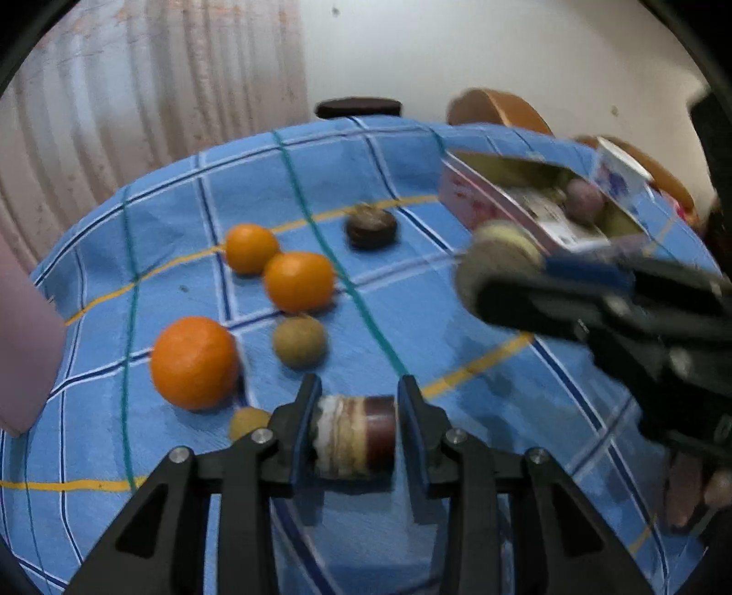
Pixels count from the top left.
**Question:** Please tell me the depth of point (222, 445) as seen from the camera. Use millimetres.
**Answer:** Approx. 109 mm

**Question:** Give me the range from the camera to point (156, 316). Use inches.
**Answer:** Approx. 6.2 in

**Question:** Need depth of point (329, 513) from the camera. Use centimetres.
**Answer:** Approx. 9.1 cm

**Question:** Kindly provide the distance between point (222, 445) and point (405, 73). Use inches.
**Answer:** Approx. 99.3 in

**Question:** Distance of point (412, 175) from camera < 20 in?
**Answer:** Yes

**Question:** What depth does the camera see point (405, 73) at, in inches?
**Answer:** Approx. 63.4 in

